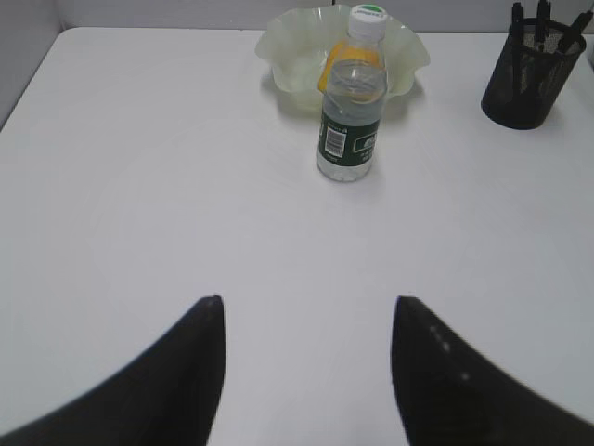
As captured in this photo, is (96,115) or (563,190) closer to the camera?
(563,190)

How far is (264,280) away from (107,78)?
14.40 inches

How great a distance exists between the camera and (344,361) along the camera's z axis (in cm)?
35.4

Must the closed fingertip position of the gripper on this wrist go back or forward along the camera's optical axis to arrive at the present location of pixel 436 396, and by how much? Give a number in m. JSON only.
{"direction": "back", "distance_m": 0.034}

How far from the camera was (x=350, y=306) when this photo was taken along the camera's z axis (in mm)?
386

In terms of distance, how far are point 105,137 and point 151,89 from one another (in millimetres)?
100

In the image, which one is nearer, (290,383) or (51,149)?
(290,383)

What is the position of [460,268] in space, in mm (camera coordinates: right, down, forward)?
(149, 56, 416)

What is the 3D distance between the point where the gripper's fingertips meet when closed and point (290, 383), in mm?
241

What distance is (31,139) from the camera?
19.93 inches

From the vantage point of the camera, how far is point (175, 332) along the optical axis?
0.097 metres

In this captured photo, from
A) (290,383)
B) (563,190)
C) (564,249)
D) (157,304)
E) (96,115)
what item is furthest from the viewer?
(96,115)

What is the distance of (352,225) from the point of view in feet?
1.458

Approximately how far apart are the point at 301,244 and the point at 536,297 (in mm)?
210

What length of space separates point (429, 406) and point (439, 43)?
0.678 m

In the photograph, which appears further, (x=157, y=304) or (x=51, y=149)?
(x=51, y=149)

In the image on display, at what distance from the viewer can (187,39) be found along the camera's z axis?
2.165 ft

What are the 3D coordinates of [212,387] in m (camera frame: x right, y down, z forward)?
(-0.020, 0.042, 0.106)

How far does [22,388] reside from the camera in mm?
332

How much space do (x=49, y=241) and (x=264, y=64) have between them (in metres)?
0.357

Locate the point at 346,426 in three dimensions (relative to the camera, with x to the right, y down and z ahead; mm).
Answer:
(35, 154, 324)

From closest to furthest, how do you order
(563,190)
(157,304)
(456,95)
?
(157,304) < (563,190) < (456,95)

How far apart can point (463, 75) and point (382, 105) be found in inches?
10.21

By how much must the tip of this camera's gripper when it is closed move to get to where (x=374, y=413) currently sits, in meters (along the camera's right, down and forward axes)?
(0.053, 0.113, 0.210)

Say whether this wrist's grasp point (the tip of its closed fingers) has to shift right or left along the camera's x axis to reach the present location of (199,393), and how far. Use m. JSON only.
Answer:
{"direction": "left", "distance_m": 0.023}

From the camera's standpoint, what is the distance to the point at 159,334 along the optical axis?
0.362 meters

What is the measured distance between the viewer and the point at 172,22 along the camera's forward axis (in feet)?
2.202
